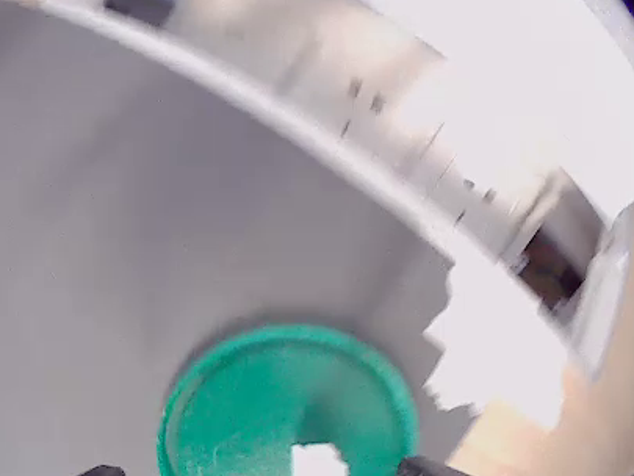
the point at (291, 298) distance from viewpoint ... 14.1 cm.
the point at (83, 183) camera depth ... 13.4 cm.
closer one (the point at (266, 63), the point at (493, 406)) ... The point at (493, 406).
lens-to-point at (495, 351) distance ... 15.1 cm.
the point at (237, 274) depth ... 13.9 cm.
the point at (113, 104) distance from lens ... 14.1 cm.
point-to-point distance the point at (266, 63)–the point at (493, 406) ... 22.4 cm.
